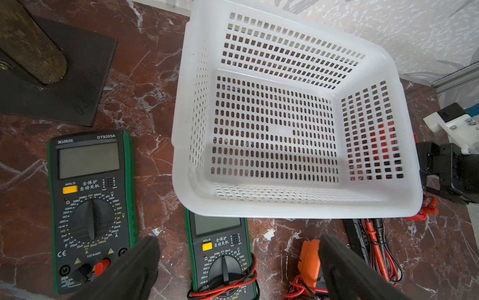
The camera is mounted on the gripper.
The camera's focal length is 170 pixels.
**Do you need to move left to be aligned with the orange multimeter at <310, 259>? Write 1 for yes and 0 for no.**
0

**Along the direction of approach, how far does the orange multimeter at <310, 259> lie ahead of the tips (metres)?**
0.087 m from the fingertips.

